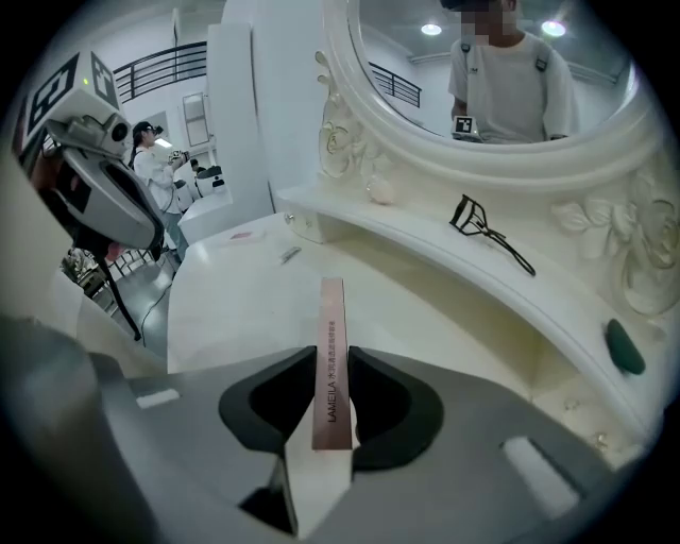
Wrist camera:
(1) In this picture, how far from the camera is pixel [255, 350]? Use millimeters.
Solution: It's about 154 mm away.
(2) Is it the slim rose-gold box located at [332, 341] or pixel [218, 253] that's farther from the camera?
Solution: Looks like pixel [218, 253].
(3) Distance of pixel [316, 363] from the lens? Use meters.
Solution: Depth: 0.096 m.
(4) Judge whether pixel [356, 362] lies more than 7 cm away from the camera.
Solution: Yes.
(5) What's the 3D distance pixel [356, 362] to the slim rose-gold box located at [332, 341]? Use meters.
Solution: Straight line: 0.024 m.
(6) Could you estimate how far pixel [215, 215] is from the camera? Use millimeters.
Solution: Somewhere near 806 mm.
